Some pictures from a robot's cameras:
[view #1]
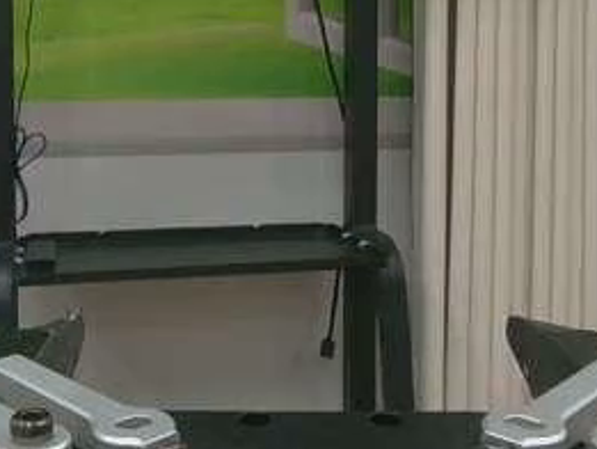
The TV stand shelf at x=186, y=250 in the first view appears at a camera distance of 1.20 metres.
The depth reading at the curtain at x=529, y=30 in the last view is 1.34 metres.
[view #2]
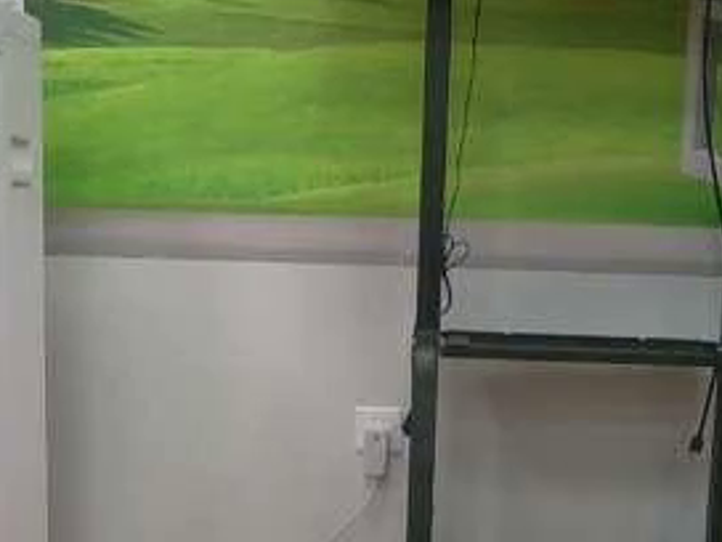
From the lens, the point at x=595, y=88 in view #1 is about 1.37 metres away.
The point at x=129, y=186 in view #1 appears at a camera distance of 1.38 metres.
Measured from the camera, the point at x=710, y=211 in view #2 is 1.82 metres away.
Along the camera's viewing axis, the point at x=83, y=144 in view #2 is 1.94 metres out.
